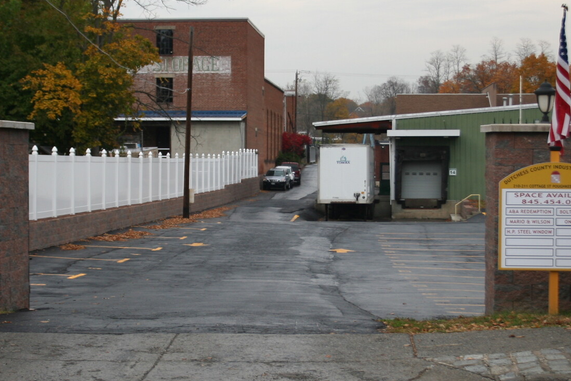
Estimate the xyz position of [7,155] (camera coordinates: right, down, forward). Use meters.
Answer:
(-3.66, -0.45, 11.09)

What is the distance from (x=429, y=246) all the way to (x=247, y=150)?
38146 millimetres

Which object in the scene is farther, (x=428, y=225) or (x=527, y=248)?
(x=428, y=225)

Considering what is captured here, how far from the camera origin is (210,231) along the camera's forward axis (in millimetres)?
29917

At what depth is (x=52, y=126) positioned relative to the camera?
41.3m

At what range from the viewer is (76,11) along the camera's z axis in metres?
40.1

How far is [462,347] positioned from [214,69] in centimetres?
5825

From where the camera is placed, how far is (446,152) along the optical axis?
4256cm

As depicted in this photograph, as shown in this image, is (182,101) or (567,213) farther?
(182,101)

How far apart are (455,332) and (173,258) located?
12.1 metres

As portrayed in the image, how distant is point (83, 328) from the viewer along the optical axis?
1035 cm

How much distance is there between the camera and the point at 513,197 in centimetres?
1033

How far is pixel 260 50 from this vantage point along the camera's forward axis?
72.6 metres

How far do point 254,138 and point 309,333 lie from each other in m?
59.2

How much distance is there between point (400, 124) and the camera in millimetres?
43402

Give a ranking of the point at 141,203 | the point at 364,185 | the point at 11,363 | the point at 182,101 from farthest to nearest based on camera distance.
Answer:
the point at 182,101
the point at 364,185
the point at 141,203
the point at 11,363

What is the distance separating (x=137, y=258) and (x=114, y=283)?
5.08m

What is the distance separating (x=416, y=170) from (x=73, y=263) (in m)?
26.2

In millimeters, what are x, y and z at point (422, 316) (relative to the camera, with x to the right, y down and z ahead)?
(1914, 1764, 12064)

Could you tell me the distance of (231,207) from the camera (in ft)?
158

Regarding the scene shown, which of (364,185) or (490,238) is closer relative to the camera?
(490,238)

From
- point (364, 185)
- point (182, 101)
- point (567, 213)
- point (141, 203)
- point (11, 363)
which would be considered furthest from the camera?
point (182, 101)

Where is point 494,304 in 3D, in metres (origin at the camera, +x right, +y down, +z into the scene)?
(2.64, 1.44, 10.97)
